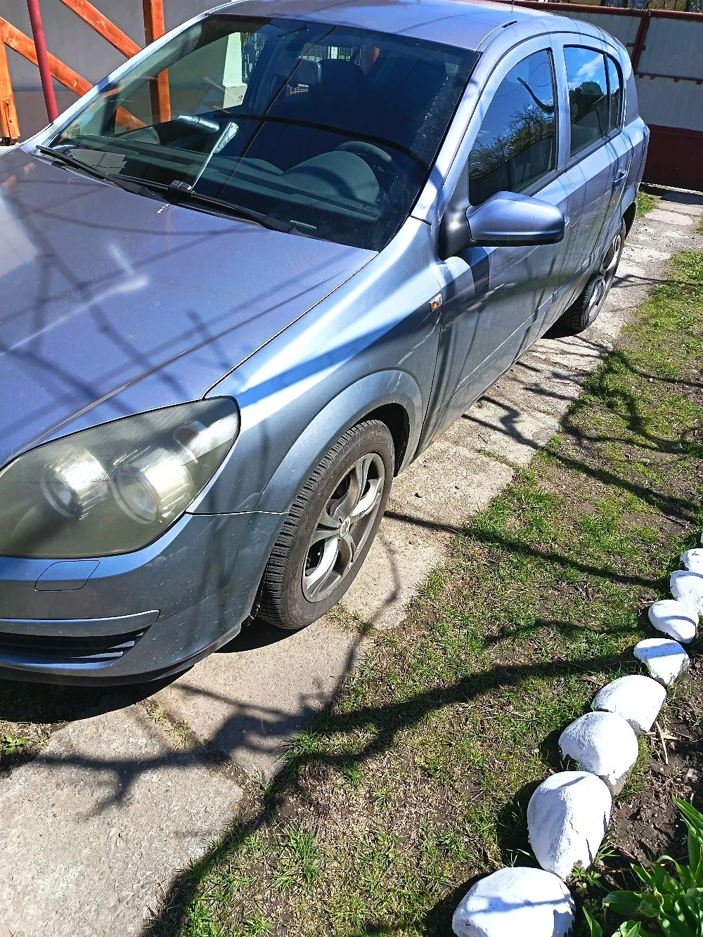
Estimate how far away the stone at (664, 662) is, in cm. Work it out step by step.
Opposite edges: (641, 641), (674, 681)
Real span ≈ 15.0 cm
Span in pixels = sqrt((674 - 641)^2 + (681 - 641)^2) = 52 px
Focal length ≈ 650 px
Distance = focal length * real span / span in pixels = 650 * 15.0 / 52 = 187.5 cm
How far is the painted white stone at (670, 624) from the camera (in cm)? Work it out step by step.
Opposite edges: (649, 608), (696, 634)
Real span ≈ 16.4 cm
Span in pixels = sqrt((696 - 649)^2 + (634 - 608)^2) = 54 px
Distance = focal length * real span / span in pixels = 650 * 16.4 / 54 = 197.4 cm
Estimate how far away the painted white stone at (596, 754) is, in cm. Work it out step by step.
Opposite edges: (564, 729), (626, 778)
Real span ≈ 19.6 cm
Span in pixels = sqrt((626 - 564)^2 + (778 - 729)^2) = 79 px
Distance = focal length * real span / span in pixels = 650 * 19.6 / 79 = 161.3 cm
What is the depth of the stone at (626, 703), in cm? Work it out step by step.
Opposite edges: (600, 689), (655, 720)
Real span ≈ 16.7 cm
Span in pixels = sqrt((655 - 600)^2 + (720 - 689)^2) = 63 px
Distance = focal length * real span / span in pixels = 650 * 16.7 / 63 = 172.3 cm
